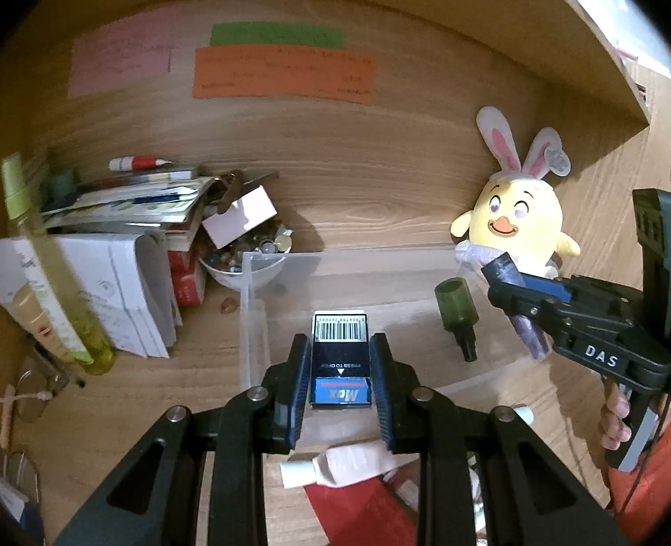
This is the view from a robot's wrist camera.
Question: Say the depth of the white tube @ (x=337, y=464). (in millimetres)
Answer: 167 mm

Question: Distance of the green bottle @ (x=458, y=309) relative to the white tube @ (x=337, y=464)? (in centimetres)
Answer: 20.4 cm

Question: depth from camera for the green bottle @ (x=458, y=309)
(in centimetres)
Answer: 28.0 cm

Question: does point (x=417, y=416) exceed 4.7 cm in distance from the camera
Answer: yes

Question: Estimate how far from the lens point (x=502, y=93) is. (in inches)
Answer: 11.7 in

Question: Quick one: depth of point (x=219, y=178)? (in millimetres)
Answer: 280 mm

